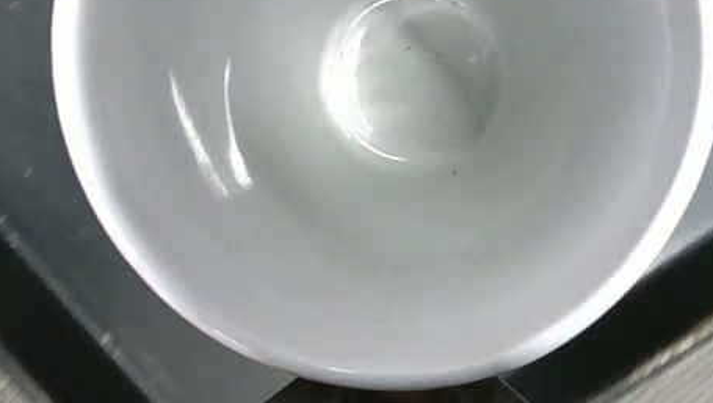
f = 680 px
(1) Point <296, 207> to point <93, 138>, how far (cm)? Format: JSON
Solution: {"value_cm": 3.9}
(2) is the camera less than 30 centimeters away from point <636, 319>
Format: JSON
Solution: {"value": true}
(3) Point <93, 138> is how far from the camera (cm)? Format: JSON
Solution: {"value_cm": 8.8}
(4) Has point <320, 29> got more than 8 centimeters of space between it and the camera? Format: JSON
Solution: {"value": true}
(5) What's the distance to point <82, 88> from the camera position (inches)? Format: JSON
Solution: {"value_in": 3.4}
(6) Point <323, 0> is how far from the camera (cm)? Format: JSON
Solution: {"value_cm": 13.1}
